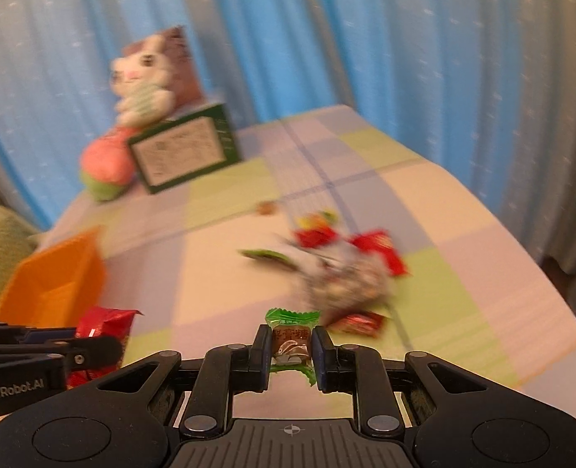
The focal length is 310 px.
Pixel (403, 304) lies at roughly 27.0 cm from the camera.
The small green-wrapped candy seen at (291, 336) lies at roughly 13.6 cm from the camera.
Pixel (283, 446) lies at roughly 4.8 cm from the camera.
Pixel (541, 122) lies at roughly 70.2 cm from the camera.
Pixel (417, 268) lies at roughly 30.0 cm from the camera.
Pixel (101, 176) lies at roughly 58.9 cm from the camera.
